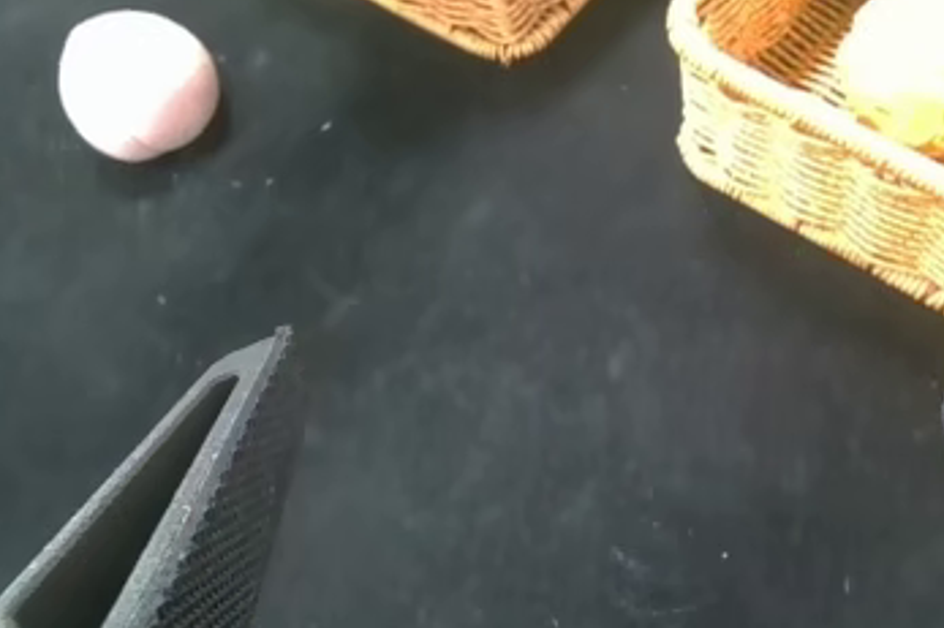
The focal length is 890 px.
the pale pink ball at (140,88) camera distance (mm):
390
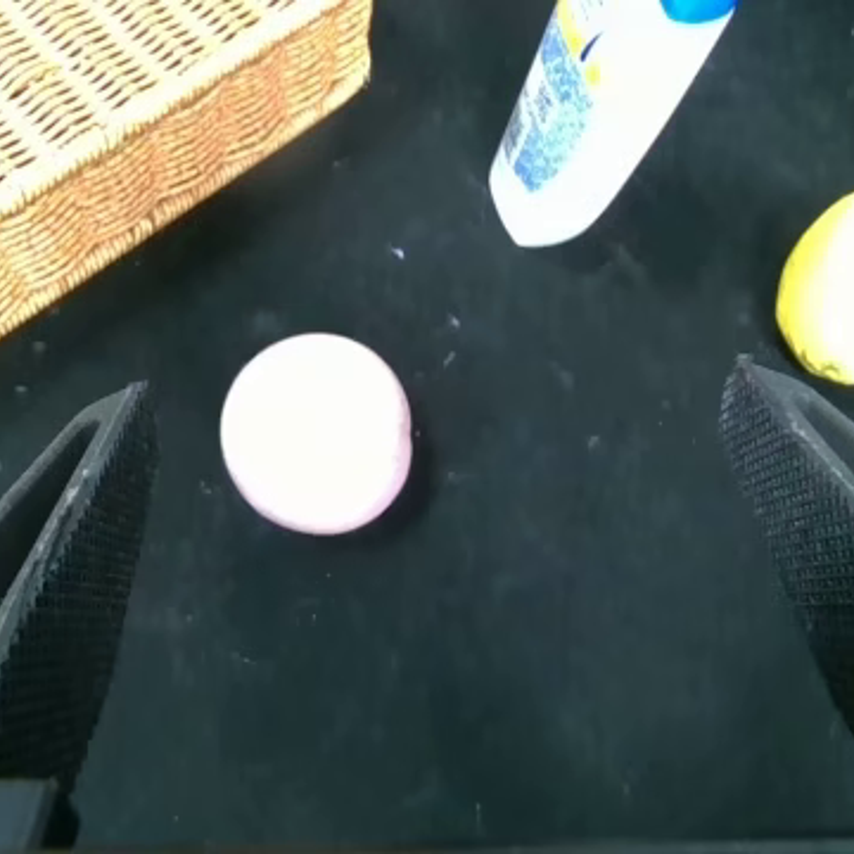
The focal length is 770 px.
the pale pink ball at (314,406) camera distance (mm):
257
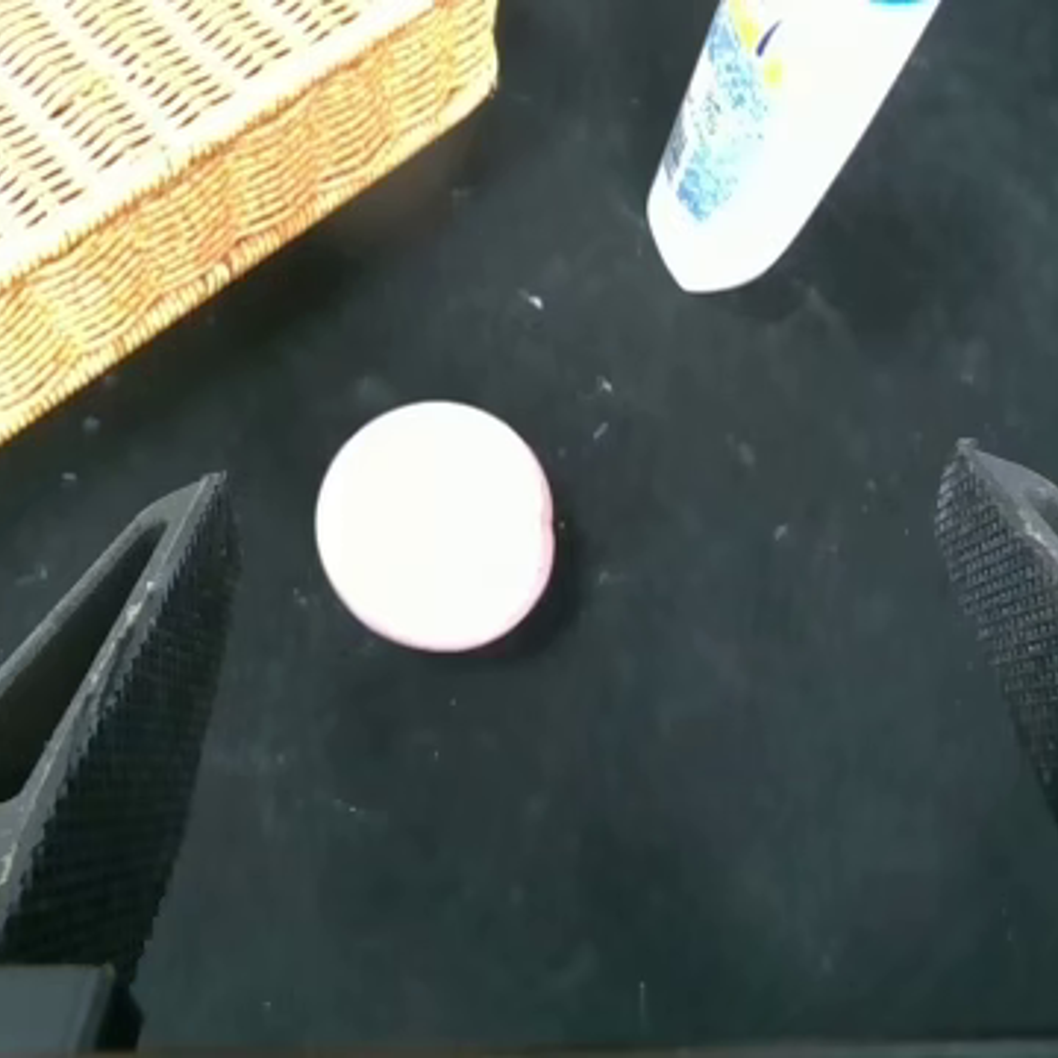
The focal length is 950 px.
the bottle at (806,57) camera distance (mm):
223
